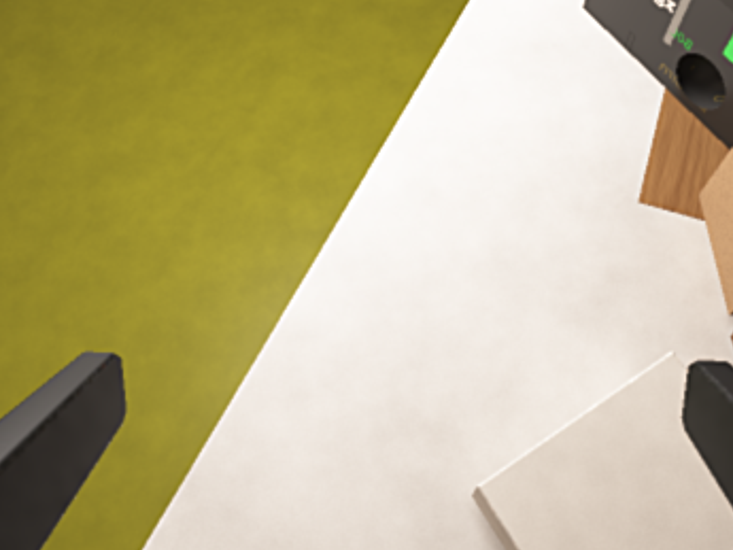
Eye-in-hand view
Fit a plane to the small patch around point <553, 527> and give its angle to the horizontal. 0°
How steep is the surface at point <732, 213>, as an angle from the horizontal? 90°
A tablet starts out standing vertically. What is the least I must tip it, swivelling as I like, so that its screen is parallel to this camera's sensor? 67°
